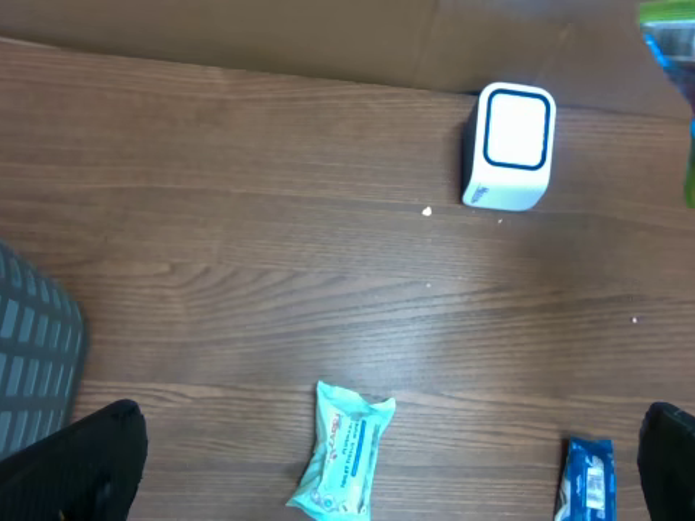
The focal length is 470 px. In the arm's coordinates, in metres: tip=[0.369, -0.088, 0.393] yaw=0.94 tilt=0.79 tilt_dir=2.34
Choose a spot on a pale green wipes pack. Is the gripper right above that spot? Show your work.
Pale green wipes pack: pixel (332, 497)
Where the gripper would land: (317, 418)
Gap right in the image: about 0.015 m
Gap up in the image: about -0.067 m
Image right, in the arm's axes = (cos(yaw), sin(yaw)) = (cos(0.94), sin(0.94)) = (0.590, 0.808)
Image up, in the arm's axes = (-sin(yaw), cos(yaw)) = (-0.808, 0.590)
Move = gap right * image right + gap up * image up = 0.015 * (0.590, 0.808) + (-0.067) * (-0.808, 0.590) = (0.063, -0.027) m
Goal = tip + move = (0.369, -0.088) + (0.063, -0.027) = (0.432, -0.115) m
Distance to move = sqrt(0.063^2 + (-0.027)^2) = 0.069 m
Lined up (within 0.02 m)? 0.069 >= 0.02, so no
